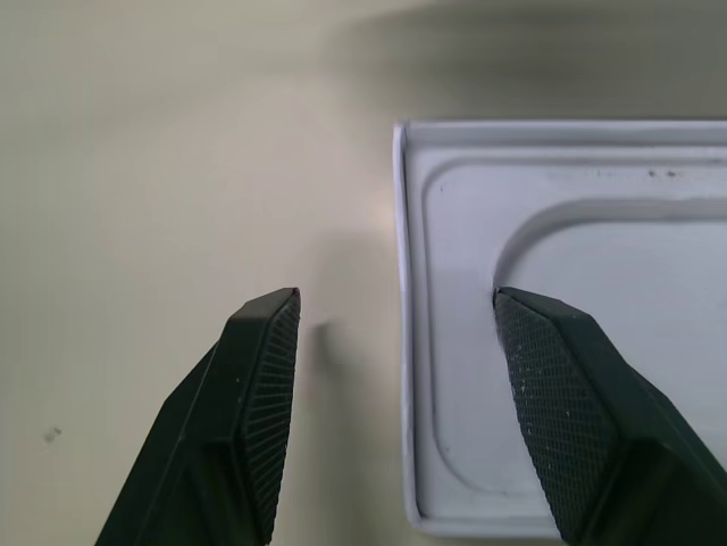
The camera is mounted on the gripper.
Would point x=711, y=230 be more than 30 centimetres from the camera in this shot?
No
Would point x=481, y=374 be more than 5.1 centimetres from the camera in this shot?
Yes
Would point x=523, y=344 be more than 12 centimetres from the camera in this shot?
No
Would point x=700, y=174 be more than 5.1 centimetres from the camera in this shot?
Yes
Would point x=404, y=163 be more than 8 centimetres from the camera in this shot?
Yes
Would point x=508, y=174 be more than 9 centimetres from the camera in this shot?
Yes
